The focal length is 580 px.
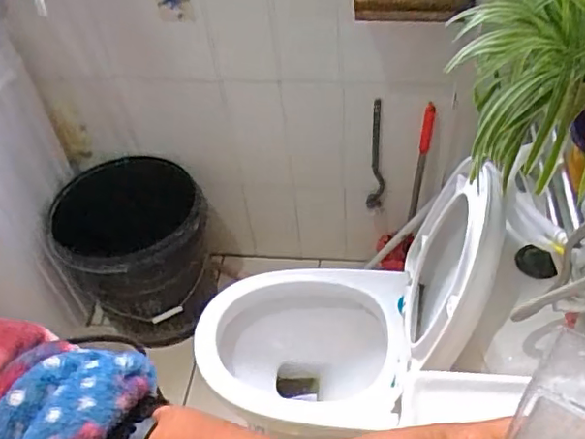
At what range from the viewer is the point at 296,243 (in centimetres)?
181.2

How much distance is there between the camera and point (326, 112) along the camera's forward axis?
4.801ft

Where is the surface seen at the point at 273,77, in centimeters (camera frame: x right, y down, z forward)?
(-4.5, -34.6, 142.8)

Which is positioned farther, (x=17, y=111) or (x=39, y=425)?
(x=17, y=111)

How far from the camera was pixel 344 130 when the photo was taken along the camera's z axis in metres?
1.484

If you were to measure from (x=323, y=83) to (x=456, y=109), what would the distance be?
1.056 ft

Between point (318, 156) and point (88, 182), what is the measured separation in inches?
24.18

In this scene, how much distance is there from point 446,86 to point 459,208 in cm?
41.8

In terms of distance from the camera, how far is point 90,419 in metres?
0.252

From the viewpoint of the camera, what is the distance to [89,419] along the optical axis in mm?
252

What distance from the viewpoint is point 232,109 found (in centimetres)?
152.4

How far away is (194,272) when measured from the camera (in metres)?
1.451

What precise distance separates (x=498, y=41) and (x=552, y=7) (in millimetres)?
79

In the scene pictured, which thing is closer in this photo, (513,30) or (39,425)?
(39,425)

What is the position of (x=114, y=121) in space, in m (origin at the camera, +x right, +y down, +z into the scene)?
(-0.475, -0.261, 1.593)

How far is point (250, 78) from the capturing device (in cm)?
145.1

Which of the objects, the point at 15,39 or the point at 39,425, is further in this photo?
the point at 15,39

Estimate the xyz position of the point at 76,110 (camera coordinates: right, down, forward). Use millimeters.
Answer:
(-570, -286, 1583)

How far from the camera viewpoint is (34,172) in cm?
146.3

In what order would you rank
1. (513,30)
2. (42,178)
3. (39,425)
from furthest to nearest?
(42,178) → (513,30) → (39,425)

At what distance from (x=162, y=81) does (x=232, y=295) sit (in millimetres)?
605

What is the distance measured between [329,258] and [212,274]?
375 millimetres

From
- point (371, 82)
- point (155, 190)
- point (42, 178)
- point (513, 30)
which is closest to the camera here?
point (513, 30)
